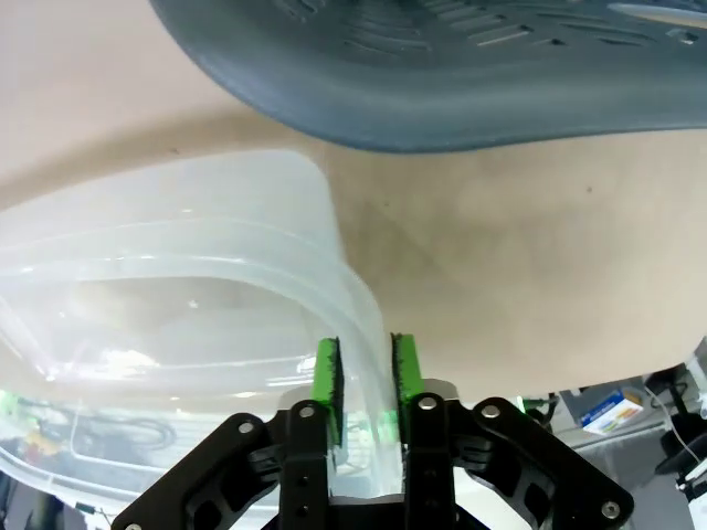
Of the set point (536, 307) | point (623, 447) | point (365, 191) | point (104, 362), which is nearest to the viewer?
point (365, 191)

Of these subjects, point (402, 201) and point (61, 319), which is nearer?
point (402, 201)

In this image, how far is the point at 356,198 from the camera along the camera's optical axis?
17.2 centimetres

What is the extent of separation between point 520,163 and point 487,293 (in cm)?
7.6

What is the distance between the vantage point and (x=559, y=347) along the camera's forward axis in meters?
0.240

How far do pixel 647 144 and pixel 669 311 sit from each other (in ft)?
0.473

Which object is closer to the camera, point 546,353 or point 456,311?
point 456,311

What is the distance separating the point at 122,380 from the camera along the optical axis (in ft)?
0.821

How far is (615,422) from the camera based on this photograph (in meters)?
1.189

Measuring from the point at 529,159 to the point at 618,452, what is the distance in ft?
9.433

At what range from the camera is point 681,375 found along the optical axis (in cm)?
173.0

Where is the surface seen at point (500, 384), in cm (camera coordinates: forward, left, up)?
(26.6, -10.5, -7.9)

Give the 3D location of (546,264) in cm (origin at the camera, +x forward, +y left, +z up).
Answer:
(19.5, -10.1, 0.5)

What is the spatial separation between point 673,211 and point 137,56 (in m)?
0.273

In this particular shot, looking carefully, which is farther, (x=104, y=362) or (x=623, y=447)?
(x=623, y=447)

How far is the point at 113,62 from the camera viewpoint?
127 mm

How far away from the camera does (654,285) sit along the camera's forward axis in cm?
20.6

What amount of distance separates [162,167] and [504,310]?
192 mm

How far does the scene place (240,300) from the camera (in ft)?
0.662

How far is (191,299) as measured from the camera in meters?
0.203

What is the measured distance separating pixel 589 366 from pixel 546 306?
90 mm

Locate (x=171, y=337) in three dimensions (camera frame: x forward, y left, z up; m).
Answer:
(0.222, 0.109, -0.038)

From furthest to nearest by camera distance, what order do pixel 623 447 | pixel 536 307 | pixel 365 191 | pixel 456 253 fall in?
pixel 623 447
pixel 536 307
pixel 456 253
pixel 365 191
